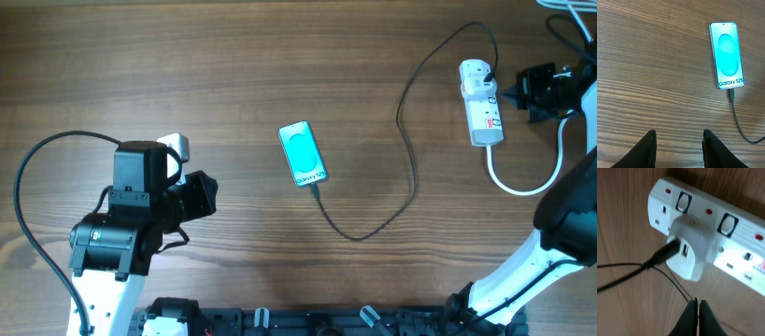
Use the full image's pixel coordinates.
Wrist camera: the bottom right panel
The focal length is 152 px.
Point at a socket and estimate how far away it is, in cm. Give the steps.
Pixel: (737, 248)
Edge pixels: (724, 271), (753, 214)
Size in pixels = √((753 − 724)² + (271 − 214)²) = 64 px
Actual size ≈ 6.8 cm
Depth = focal length × actual size / size in pixels = 152 × 6.8 / 64 = 16.1 cm
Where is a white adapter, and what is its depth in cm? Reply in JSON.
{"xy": [690, 250], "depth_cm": 13.9}
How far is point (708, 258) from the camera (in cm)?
15.2
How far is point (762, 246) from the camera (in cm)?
13.7
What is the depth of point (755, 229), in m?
0.14
